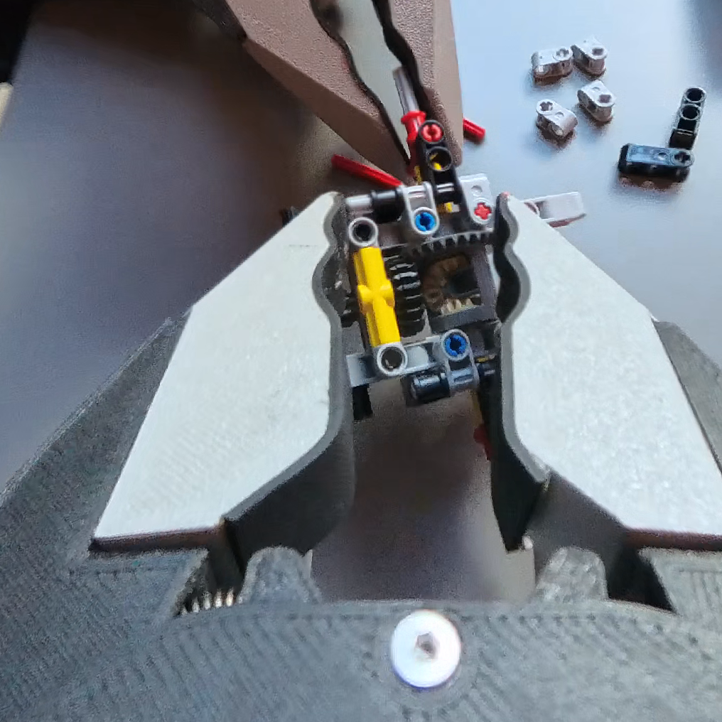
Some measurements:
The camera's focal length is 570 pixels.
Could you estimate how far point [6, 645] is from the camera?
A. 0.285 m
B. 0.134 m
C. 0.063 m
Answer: C
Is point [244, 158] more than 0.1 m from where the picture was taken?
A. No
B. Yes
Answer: B
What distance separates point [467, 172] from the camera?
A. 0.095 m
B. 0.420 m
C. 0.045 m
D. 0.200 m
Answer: D
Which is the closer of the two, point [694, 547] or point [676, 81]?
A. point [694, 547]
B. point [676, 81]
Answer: A
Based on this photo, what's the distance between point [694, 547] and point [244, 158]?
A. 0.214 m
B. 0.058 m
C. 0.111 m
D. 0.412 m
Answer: A
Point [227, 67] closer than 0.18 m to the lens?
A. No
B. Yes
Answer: A
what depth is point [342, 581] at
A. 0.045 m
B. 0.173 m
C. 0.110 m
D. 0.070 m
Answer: B
